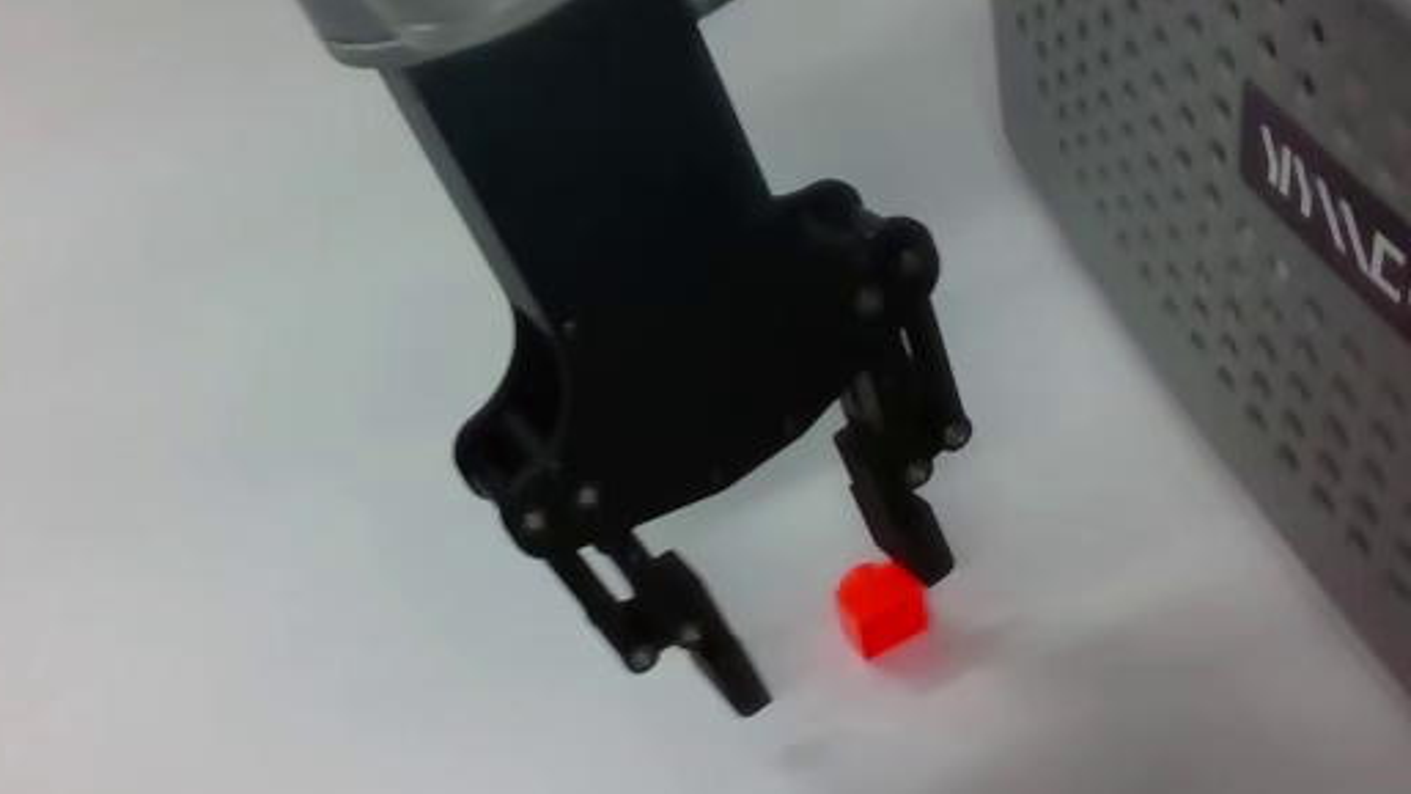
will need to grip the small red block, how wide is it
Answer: 18 mm
